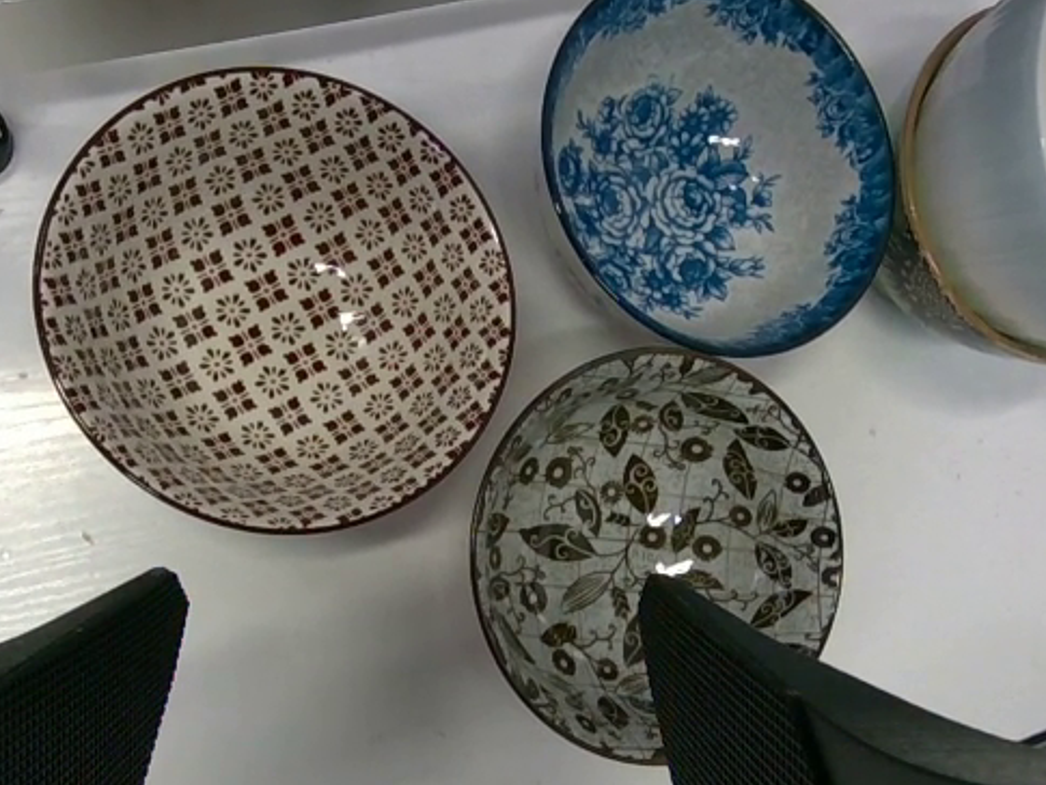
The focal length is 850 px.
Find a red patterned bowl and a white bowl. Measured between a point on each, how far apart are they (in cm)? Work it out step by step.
Red patterned bowl: at (274, 298), depth: about 25.0 cm
White bowl: at (1027, 121), depth: about 22.4 cm
Gap in the image plane: about 21.1 cm
Depth gap = 25.0 - 22.4 = 2.6 cm
Total distance = sqrt(gap in the image plane^2 + depth gap^2) = sqrt(21.1^2 + 2.6^2) = 21.3 cm
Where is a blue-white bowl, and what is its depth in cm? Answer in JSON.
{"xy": [719, 169], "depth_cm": 29.1}
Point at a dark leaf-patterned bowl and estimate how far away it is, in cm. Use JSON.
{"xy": [656, 460], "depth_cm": 27.9}
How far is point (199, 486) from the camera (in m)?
0.204
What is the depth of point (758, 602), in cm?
26.7
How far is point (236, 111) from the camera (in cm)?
21.0
